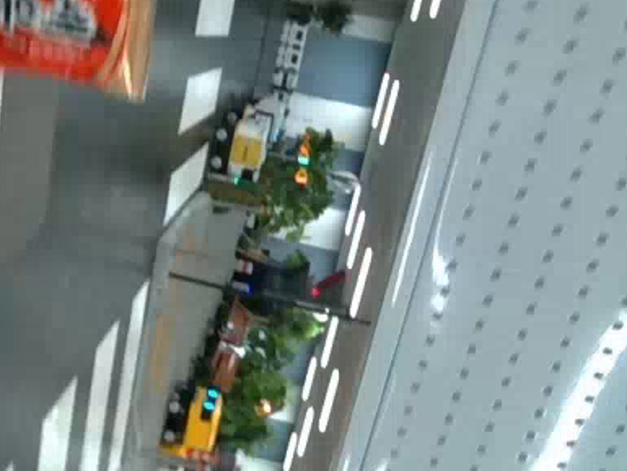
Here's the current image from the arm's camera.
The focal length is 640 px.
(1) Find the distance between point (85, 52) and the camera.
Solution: about 0.326 m
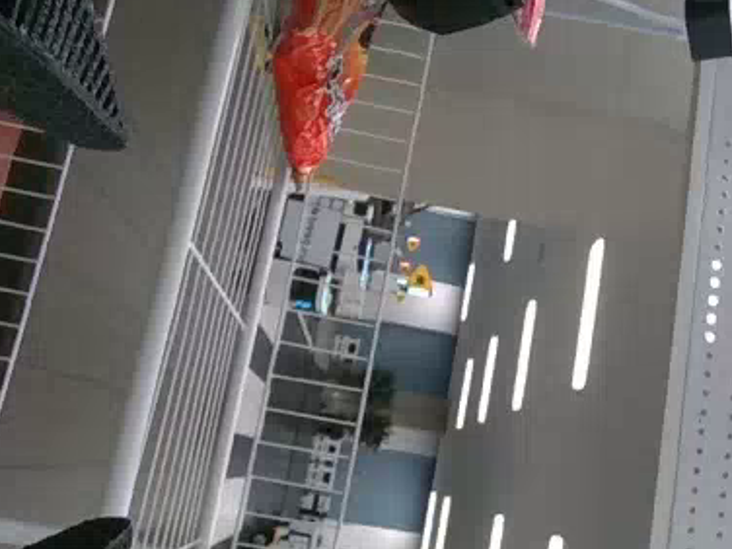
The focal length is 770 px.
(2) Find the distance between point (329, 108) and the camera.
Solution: about 0.555 m
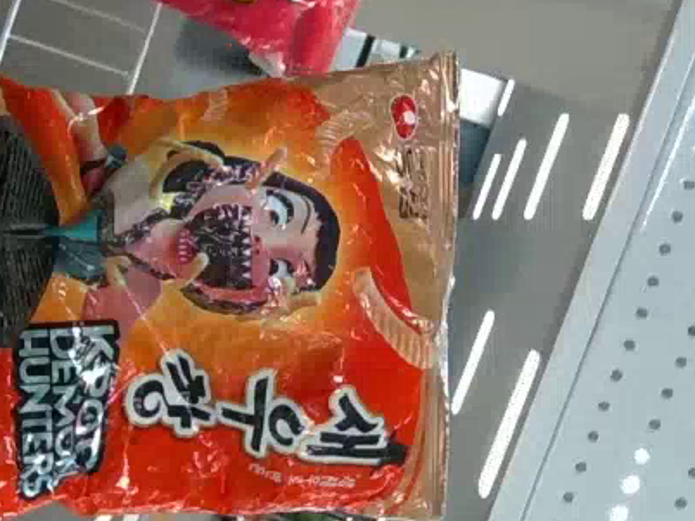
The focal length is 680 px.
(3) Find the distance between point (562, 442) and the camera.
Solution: about 0.343 m
